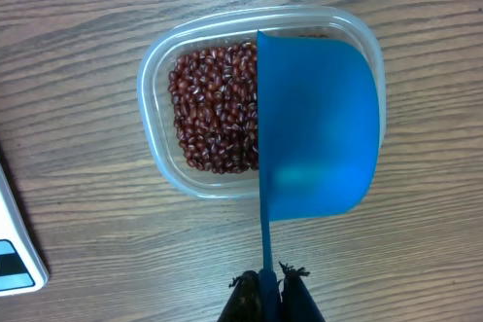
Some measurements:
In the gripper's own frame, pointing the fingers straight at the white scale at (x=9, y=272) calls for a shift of 24.7cm to the left and 12.9cm down.
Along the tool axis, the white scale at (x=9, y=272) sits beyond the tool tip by 14.7cm.
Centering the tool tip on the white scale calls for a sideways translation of 24.7cm to the left.
